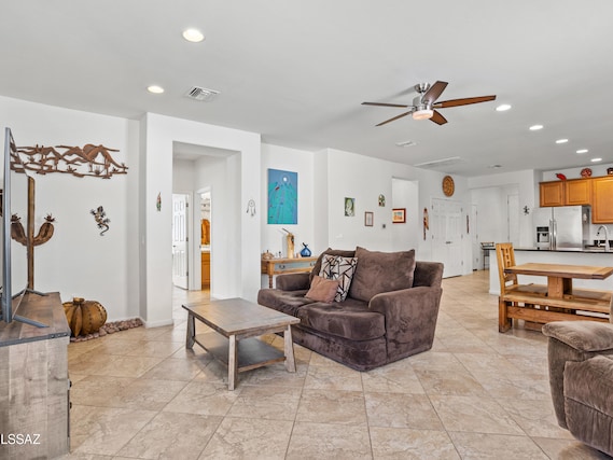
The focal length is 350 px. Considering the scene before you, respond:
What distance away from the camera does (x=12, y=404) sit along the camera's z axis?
1.56m

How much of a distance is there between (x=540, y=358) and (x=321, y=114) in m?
3.36

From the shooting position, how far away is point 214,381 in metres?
2.61

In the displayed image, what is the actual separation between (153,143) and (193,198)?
106 inches

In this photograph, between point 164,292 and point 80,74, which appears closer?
point 80,74

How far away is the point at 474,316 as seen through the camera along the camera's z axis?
473cm

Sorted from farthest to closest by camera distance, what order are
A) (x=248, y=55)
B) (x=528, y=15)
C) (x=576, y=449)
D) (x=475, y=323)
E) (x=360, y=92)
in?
(x=475, y=323) > (x=360, y=92) > (x=248, y=55) > (x=528, y=15) > (x=576, y=449)

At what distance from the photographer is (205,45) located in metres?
2.66

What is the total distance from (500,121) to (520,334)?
266 cm

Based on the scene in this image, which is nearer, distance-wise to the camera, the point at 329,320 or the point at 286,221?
the point at 329,320

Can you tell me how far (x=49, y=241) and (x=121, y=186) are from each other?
3.34 feet

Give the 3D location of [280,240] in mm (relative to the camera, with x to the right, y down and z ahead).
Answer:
(-442, 181, 5846)

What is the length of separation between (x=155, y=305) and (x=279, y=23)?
3330 millimetres

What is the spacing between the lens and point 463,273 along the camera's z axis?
9.03 meters

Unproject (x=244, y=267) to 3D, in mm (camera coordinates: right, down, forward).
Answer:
(-887, 531, 4873)

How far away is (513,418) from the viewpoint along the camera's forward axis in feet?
7.08

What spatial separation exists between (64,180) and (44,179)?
0.18 meters

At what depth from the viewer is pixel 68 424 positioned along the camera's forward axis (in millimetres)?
1717

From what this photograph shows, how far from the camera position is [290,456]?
69.3 inches

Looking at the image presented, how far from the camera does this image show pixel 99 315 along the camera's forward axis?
3.69 m

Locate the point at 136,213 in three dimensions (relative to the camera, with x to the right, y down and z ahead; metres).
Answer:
(-2.12, -0.20, 4.24)

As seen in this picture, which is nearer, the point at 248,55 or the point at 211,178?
the point at 248,55

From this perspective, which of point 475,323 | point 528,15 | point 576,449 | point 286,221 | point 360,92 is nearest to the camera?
point 576,449
